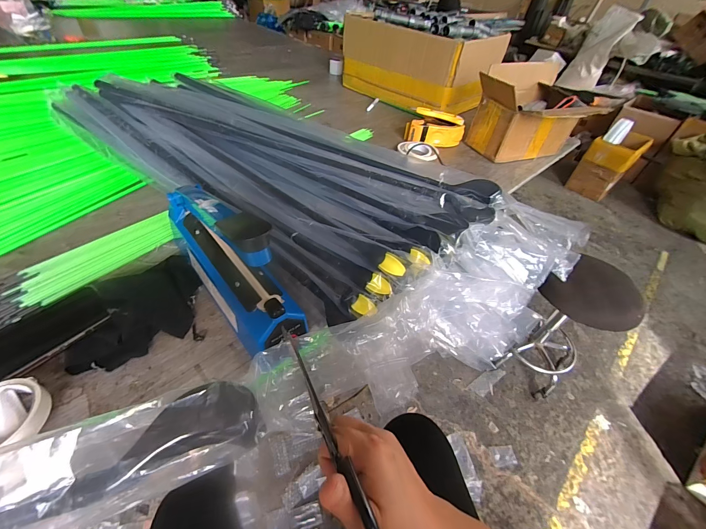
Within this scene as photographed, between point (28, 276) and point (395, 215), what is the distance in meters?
0.506

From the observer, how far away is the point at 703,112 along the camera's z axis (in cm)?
179.2

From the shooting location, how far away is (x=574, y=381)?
3.844 ft

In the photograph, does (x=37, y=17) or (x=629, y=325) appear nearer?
(x=629, y=325)

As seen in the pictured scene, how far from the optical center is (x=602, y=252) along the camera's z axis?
1.638 meters

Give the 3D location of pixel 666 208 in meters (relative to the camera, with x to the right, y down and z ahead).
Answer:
(1.825, -0.324, 1.779)

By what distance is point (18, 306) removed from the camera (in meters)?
0.382

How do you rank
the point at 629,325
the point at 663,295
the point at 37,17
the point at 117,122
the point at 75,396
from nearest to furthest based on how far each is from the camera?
1. the point at 75,396
2. the point at 117,122
3. the point at 629,325
4. the point at 37,17
5. the point at 663,295

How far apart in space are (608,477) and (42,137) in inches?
70.25

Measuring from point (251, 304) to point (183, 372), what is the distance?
12.3cm

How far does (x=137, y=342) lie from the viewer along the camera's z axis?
14.78 inches

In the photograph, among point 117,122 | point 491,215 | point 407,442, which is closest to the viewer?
point 491,215

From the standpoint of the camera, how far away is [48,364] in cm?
35.5

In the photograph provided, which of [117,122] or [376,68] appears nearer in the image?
[117,122]

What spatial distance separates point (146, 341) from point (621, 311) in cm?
109.9

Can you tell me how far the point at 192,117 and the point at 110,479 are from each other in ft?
2.255

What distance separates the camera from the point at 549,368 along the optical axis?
1121 millimetres

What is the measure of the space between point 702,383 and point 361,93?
1622 millimetres

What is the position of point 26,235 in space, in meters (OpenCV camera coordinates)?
(-0.528, -0.047, 0.494)

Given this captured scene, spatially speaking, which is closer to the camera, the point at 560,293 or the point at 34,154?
the point at 34,154

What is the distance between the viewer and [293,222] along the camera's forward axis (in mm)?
478

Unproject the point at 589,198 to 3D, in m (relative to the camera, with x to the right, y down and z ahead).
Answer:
(1.518, -0.424, 1.962)

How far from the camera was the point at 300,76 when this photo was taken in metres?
1.270
